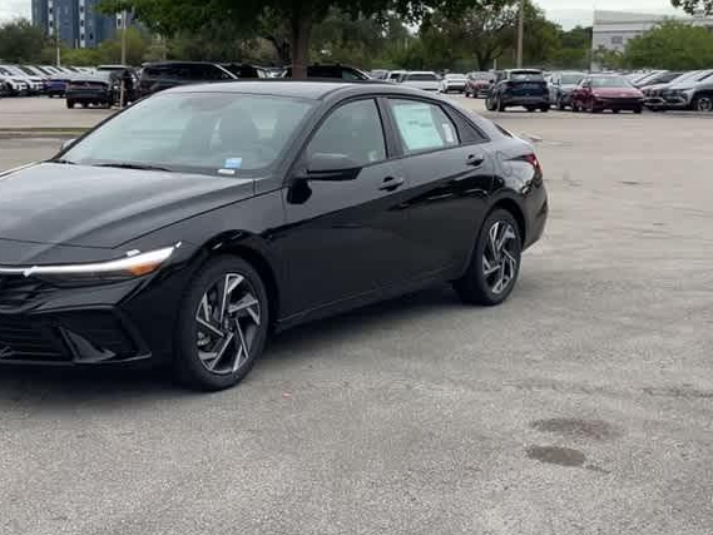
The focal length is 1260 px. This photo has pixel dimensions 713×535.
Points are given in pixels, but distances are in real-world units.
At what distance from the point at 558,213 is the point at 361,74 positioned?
23.0 m

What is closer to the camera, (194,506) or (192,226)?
(194,506)

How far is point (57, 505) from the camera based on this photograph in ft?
14.4

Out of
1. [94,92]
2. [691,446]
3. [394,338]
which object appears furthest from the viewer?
[94,92]

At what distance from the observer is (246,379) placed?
6145mm

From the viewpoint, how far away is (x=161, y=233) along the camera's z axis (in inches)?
221

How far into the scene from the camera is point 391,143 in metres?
7.31

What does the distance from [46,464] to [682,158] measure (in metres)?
18.5

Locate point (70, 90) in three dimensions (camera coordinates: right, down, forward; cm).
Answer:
(-951, -588, 4155)

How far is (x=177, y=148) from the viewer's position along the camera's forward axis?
6.73 meters

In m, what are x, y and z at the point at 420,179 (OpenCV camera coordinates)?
(0.37, -0.51, 7.35)

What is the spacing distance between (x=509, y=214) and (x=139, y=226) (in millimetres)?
3355

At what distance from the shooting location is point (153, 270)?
218 inches

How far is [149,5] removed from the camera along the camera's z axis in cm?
3516

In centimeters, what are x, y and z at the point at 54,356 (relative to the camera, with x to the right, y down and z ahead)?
(-131, 39, 543)

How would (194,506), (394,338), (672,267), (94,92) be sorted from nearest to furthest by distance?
(194,506), (394,338), (672,267), (94,92)

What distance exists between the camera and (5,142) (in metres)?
23.6

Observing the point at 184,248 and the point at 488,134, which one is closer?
the point at 184,248

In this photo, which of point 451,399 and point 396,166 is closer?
point 451,399

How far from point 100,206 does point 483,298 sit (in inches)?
120

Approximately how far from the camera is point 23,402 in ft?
18.5

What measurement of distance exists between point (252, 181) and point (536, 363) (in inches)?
69.8

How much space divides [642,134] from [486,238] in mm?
22420
